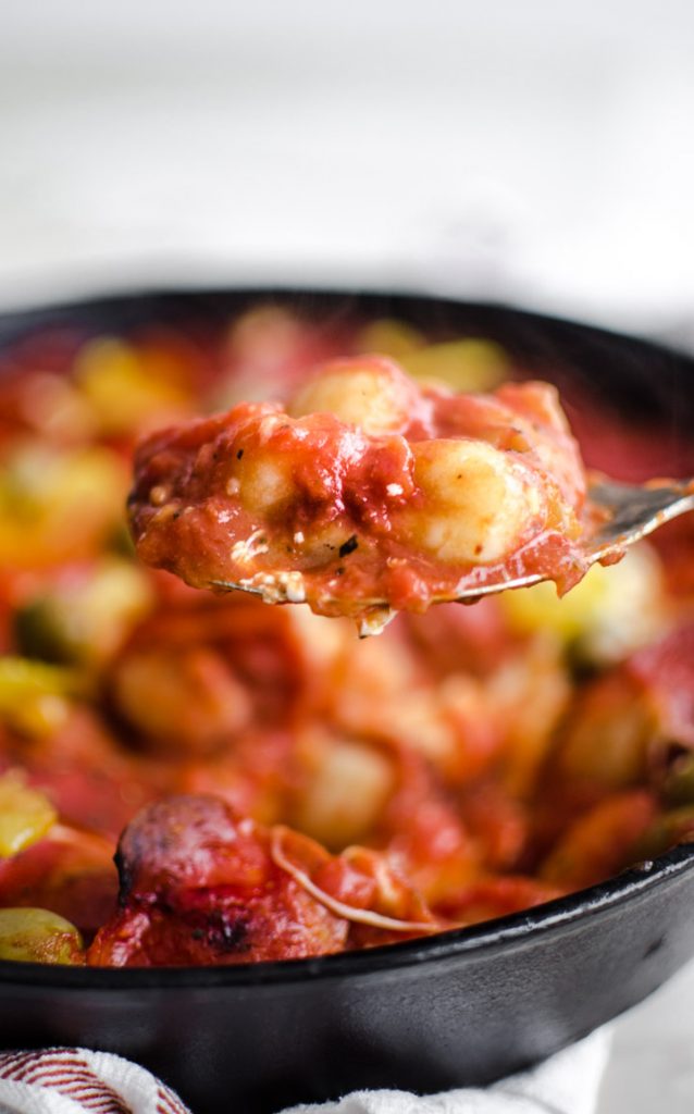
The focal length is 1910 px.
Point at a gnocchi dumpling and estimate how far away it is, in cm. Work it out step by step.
Location: (472, 502)
Endpoints: (414, 467), (535, 532)
Span in pixels = sqrt((535 - 414)**2 + (532 - 467)**2) = 137 px
Real span ~ 2.1 cm
Distance = focal length * real span / span in pixels = 1910 * 2.1 / 137 = 29.3 cm
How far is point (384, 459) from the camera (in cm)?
29.6
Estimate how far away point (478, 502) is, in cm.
29.0
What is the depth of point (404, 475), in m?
0.294
